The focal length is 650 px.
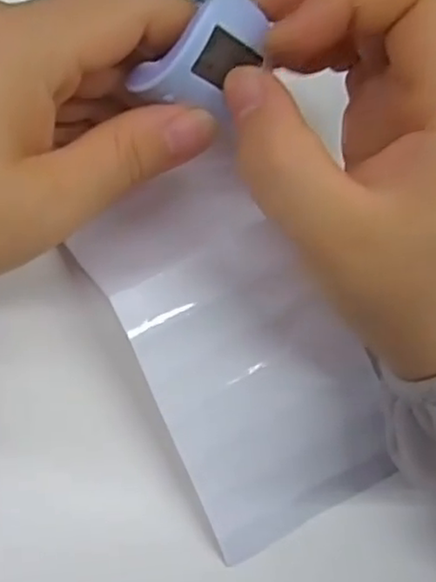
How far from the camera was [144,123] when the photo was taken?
193mm

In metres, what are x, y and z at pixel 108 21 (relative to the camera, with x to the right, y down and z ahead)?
(-0.029, -0.069, 0.175)

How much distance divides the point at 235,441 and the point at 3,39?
0.156 metres

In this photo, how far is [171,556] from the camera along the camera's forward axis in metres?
0.250

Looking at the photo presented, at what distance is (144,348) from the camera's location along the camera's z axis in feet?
0.733

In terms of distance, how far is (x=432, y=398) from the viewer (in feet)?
0.708

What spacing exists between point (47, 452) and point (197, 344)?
0.078m

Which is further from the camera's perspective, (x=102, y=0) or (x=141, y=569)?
(x=141, y=569)

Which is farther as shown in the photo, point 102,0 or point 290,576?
point 290,576

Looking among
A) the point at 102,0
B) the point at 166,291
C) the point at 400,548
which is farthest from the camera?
the point at 400,548

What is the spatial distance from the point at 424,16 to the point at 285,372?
0.125 meters

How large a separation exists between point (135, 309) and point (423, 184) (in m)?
0.096

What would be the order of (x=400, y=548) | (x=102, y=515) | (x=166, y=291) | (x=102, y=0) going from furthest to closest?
(x=400, y=548) → (x=102, y=515) → (x=166, y=291) → (x=102, y=0)

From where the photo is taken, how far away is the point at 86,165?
18.4cm

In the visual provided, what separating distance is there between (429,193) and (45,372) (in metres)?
0.150

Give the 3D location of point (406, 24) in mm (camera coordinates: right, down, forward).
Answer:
(45, -64, 177)

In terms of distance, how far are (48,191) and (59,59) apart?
0.033m

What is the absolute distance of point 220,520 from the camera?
241 millimetres

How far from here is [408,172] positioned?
0.600 feet

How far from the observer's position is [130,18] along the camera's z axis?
7.01 inches

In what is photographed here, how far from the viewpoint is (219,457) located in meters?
0.240

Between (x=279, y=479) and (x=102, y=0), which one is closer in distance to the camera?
(x=102, y=0)

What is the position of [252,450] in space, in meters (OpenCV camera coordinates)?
(0.013, 0.061, 0.246)
